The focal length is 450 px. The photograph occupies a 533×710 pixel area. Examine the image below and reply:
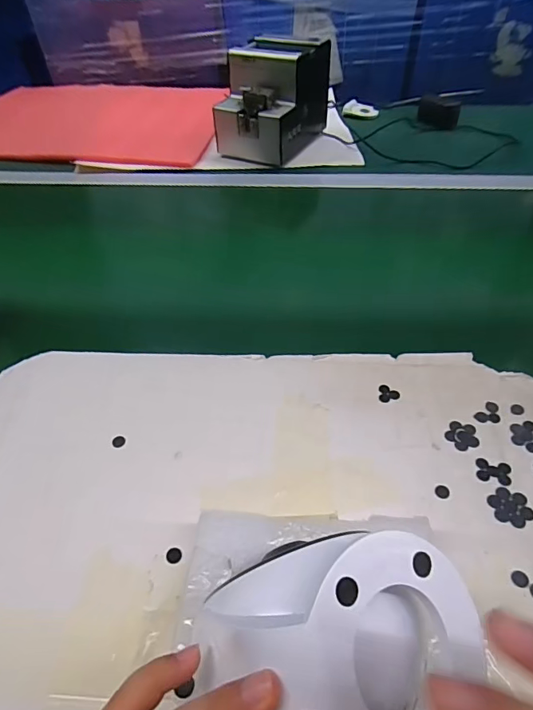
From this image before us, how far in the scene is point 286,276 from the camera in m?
1.24

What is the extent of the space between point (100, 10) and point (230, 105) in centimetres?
48.7

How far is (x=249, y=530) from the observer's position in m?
0.28

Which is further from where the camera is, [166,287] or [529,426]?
[166,287]

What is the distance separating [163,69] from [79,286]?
54.6cm

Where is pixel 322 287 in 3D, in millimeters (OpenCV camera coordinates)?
(154, -185, 1223)

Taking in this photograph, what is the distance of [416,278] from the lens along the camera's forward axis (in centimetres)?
116.7

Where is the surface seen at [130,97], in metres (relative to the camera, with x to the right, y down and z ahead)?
(-0.281, -0.532, 0.920)

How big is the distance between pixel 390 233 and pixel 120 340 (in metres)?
0.77

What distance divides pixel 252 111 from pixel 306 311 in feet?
2.01

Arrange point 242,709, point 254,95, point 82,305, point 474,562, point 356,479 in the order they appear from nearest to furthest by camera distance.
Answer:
point 242,709, point 474,562, point 356,479, point 254,95, point 82,305

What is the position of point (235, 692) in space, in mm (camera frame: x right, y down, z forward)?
(-10, 114, 151)

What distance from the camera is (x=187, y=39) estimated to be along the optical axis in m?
0.96

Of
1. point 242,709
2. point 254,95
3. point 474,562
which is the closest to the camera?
point 242,709

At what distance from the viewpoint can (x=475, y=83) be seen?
1009 mm

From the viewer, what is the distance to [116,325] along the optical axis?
3.862 feet

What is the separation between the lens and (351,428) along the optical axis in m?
0.37

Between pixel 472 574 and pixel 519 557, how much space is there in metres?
0.04

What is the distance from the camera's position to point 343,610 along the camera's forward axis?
163 millimetres

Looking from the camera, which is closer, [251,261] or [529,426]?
[529,426]

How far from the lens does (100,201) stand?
1078mm

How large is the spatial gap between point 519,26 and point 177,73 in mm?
736

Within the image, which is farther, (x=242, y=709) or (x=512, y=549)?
(x=512, y=549)
